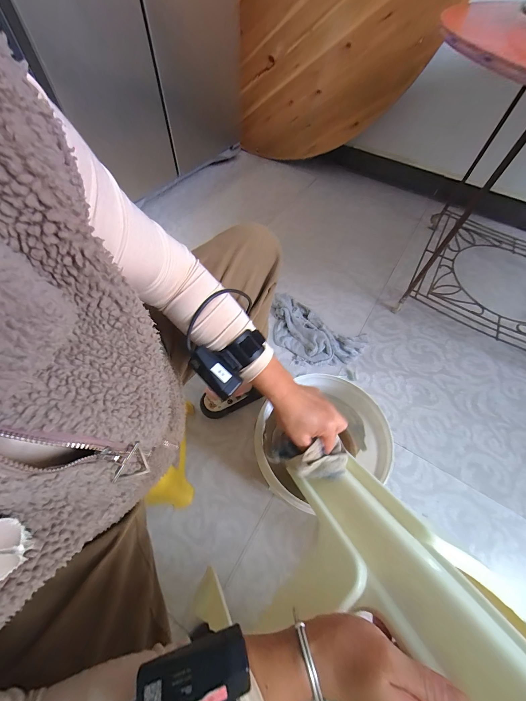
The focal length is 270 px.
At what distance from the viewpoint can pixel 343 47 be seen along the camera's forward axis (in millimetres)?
1046

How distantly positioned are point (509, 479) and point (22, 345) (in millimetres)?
1005

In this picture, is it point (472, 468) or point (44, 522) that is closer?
point (44, 522)

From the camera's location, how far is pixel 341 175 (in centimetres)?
140.2

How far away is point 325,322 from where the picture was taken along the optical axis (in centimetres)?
93.9

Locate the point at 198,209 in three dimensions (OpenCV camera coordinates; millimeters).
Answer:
(-284, -616, 1168)

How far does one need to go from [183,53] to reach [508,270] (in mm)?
1716

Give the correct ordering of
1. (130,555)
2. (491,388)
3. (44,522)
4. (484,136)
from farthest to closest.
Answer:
(484,136)
(491,388)
(130,555)
(44,522)

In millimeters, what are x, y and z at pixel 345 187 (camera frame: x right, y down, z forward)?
(421, -833, 1366)

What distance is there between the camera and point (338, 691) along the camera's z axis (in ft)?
0.63

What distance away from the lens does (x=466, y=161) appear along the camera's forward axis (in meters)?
1.17

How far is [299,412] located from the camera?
1.129ft

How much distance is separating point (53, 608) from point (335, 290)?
1005 millimetres

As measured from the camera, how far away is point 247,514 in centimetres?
64.1

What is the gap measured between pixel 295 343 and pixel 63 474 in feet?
2.47

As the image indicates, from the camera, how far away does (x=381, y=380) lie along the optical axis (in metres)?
0.83

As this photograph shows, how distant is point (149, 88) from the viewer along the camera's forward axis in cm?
94.4

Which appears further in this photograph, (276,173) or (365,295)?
(276,173)

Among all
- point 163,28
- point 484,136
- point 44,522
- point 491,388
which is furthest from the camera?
point 163,28

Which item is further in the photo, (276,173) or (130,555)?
(276,173)

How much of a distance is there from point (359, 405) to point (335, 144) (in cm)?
136.3

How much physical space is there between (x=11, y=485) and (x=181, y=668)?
160 millimetres

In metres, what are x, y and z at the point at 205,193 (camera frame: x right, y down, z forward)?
(-0.253, -0.694, 1.182)
